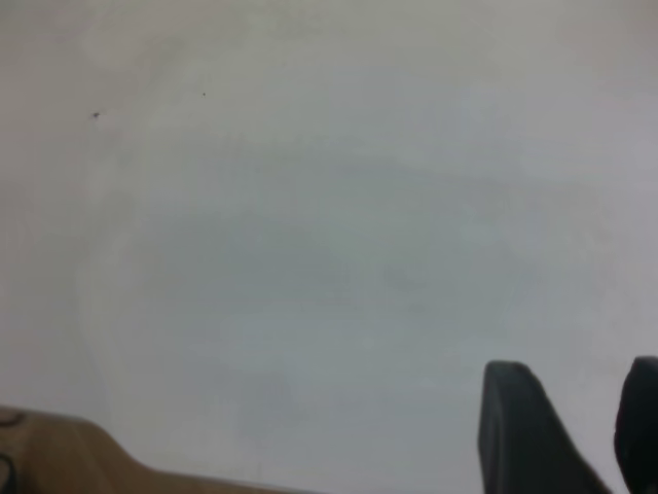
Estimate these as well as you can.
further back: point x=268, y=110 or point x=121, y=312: point x=268, y=110
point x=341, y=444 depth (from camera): 40 centimetres
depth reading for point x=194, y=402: 42 centimetres
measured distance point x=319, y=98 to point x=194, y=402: 27 centimetres
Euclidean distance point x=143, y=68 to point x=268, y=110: 12 centimetres
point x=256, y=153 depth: 51 centimetres
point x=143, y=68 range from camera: 55 centimetres
